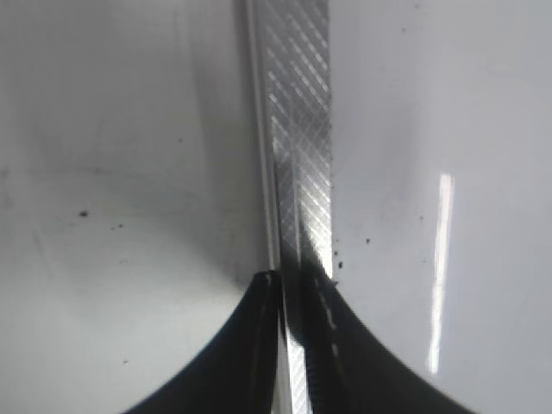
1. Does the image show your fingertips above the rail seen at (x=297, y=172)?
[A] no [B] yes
A
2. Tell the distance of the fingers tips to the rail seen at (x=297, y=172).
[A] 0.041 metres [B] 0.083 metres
A
